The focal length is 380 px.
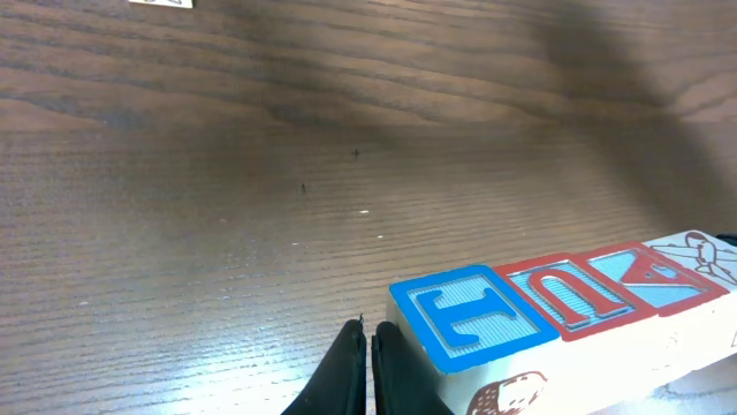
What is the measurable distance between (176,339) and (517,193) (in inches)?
8.90

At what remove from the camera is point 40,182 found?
171 mm

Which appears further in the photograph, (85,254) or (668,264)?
(85,254)

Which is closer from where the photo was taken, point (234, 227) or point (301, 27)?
point (234, 227)

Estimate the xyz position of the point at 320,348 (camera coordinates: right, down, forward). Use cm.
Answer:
(-2.8, 7.8, 20.6)

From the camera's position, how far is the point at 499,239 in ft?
0.827

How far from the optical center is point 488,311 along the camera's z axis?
0.086 meters

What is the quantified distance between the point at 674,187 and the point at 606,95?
103mm

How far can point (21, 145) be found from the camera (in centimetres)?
17.0

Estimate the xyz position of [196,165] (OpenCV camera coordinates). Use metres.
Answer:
(-0.091, -0.022, 0.194)

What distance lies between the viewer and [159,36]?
0.193 meters

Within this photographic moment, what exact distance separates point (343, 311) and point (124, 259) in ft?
0.373

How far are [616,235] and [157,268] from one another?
1.034 ft

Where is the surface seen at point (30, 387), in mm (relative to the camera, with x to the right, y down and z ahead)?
(-150, 79, 163)

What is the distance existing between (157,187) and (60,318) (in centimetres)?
7.2

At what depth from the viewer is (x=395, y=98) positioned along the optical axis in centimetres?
23.6

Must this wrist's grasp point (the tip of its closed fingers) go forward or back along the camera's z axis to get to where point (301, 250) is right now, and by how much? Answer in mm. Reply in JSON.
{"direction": "forward", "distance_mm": 112}

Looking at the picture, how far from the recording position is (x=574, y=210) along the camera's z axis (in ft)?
0.908

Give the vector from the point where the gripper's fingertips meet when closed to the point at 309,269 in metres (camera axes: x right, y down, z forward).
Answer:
(-0.033, 0.000, 0.113)

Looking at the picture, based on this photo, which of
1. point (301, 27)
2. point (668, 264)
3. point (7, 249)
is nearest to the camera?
point (668, 264)

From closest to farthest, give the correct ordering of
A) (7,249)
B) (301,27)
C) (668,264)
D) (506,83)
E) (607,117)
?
(668,264) < (7,249) < (301,27) < (506,83) < (607,117)

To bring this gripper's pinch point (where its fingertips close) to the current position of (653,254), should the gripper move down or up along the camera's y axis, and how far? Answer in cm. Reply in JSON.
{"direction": "up", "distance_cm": 1.9}

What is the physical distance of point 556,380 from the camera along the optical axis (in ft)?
0.280

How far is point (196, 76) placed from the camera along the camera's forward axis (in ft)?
0.648

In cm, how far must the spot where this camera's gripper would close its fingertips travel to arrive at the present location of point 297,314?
11.8

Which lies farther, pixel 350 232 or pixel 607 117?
pixel 607 117

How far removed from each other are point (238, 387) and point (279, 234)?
8.1 cm
